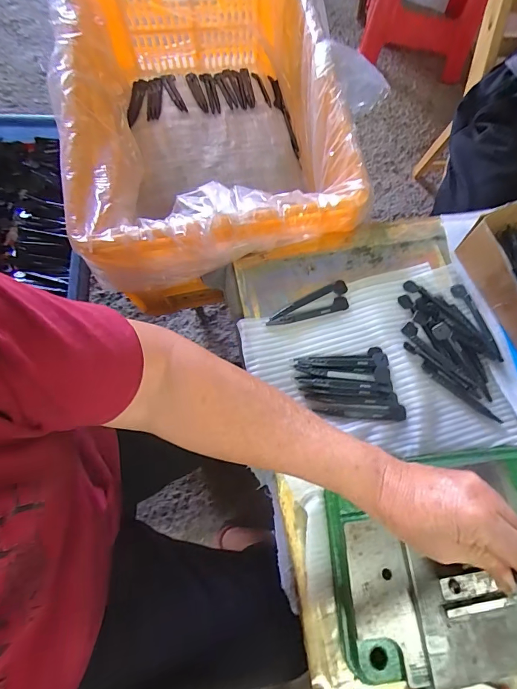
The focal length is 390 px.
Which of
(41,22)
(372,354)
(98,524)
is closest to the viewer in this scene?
(98,524)

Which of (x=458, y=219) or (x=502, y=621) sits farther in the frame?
(x=458, y=219)

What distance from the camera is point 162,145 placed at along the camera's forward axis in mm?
644

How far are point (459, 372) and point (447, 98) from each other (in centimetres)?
111.9

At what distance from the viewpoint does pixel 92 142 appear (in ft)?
1.518

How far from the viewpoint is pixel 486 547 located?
0.256 m

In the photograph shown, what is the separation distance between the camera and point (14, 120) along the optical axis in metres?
0.650

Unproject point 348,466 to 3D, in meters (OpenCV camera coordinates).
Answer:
(0.068, 0.089, 0.291)

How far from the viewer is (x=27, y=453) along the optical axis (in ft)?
0.812

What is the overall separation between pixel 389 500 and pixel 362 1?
1.511 metres

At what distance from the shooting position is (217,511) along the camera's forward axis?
87.3 cm

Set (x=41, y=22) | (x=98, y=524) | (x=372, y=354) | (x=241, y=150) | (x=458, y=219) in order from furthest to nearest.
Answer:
(x=41, y=22)
(x=241, y=150)
(x=458, y=219)
(x=372, y=354)
(x=98, y=524)

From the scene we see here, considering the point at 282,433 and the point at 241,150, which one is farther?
the point at 241,150

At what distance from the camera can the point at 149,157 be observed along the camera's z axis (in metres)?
0.630

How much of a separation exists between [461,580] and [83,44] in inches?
27.92

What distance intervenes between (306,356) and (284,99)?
0.533 metres

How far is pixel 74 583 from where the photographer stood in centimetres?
32.5

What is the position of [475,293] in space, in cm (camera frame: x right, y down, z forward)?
(25.5, -6.0, 42.6)

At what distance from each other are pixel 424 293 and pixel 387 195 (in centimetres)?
77.5

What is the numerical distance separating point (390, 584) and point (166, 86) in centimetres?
78.3

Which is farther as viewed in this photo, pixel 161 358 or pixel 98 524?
pixel 98 524

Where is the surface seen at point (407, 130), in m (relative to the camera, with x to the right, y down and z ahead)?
(0.468, -0.670, 1.110)

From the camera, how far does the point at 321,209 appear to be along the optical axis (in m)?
0.428
